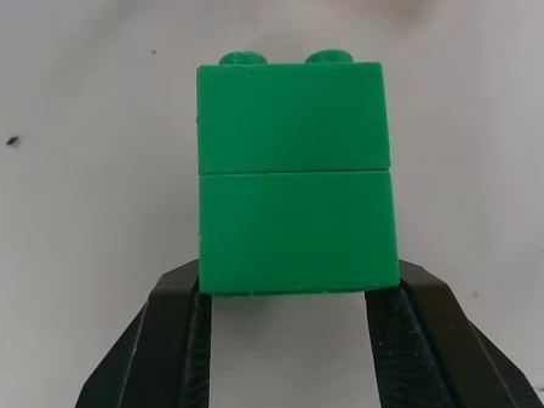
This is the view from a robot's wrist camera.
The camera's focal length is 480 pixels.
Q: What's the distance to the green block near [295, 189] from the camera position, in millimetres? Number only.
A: 79
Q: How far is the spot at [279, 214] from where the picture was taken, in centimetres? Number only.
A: 7.8
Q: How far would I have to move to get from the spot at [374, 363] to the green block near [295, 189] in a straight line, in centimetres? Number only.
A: 3.3
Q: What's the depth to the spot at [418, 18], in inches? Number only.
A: 5.1
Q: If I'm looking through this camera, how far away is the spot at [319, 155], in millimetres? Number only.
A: 80
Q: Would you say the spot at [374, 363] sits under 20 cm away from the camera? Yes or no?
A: Yes
